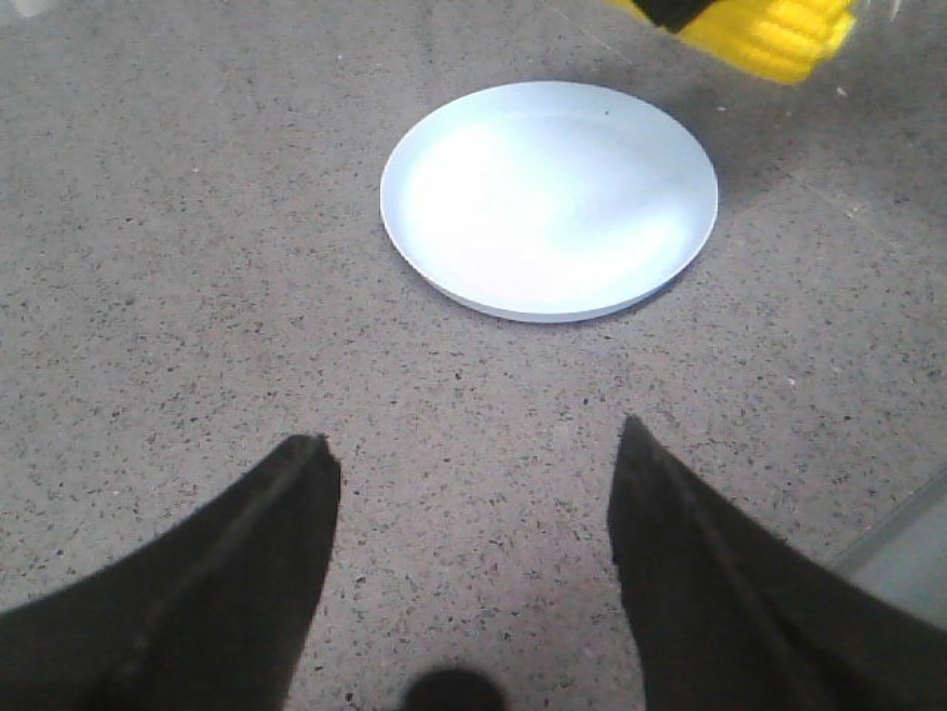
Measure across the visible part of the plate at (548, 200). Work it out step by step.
Physical span ≈ 18.2 cm
Edges: (381, 202), (716, 202)
Span in the image = 716 − 381 = 335 px
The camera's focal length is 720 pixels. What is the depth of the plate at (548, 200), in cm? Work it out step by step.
Distance from the camera = focal length × physical span ÷ span in the image = 720 × 18.2 ÷ 335 = 39.1 cm
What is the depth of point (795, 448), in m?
0.320
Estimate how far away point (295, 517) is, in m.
0.102
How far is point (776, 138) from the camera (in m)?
0.444
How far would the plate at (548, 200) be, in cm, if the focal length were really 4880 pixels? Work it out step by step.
Distance from the camera = focal length × physical span ÷ span in the image = 4880 × 18.2 ÷ 335 = 265.1 cm
